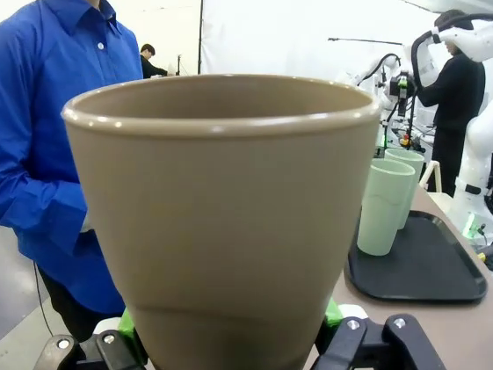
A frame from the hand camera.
Hey, which is nearer the camera, the upright tan cup at <227, 219> or point <316, 87>?
Answer:
The upright tan cup at <227, 219>
How far does point <207, 361> lie from the point of view of this shot? No need to be exact. Say it as you would aloud.
Answer:
Eight centimetres
Between point <367, 33> and point <78, 32>, what's closest to the camera?
Answer:
Point <78, 32>
what is the distance from camera to point <75, 69> minus the distance to point <187, 246>
No need to be exact. Say it as you would aloud.
Answer:
Forty centimetres
What's the straight distance from the upright tan cup at <227, 219> over to point <108, 366>? No need to be exact. Say it as you would aloud.
Answer:
Six centimetres
